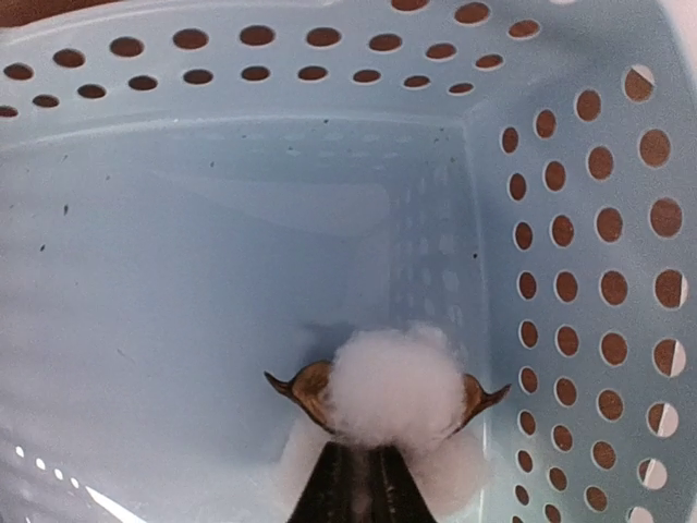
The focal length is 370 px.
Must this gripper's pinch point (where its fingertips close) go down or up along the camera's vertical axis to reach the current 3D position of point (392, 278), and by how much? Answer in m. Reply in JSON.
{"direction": "up", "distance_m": 0.049}

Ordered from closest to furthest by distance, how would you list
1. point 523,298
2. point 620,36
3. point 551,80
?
1. point 620,36
2. point 551,80
3. point 523,298

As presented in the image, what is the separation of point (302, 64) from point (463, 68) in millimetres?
42

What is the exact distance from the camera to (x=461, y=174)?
120 mm

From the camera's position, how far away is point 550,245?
9.2 centimetres

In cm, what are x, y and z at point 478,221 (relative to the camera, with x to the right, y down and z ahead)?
(4.2, -1.3, 12.0)

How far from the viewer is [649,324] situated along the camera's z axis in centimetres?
6.3

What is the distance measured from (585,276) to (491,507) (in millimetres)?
100

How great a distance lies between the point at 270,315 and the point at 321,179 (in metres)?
0.043

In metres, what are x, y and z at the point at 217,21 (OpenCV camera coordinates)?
(-0.028, -0.048, 0.061)

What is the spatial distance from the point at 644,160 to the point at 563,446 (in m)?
0.080

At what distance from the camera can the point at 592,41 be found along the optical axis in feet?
0.210

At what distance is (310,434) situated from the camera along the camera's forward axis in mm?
104

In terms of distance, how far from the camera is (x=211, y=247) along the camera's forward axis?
3.91 inches

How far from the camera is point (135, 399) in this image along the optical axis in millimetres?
91

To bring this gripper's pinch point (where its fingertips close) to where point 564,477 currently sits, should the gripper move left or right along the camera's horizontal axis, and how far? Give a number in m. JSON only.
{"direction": "right", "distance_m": 0.061}

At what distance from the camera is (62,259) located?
0.283 ft

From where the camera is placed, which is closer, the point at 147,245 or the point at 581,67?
the point at 581,67

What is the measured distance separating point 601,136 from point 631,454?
78mm

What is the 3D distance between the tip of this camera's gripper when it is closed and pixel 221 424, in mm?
42

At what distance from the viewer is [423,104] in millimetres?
106

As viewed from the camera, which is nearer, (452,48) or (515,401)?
(452,48)

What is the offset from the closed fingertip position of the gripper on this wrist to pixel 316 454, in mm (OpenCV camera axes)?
(-13, 7, 12)

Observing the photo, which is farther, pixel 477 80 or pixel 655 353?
pixel 477 80

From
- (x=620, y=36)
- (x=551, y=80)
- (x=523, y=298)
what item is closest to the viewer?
(x=620, y=36)

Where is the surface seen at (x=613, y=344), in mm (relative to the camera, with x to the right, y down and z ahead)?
(63, 21, 72)

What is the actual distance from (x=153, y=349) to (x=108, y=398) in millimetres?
23
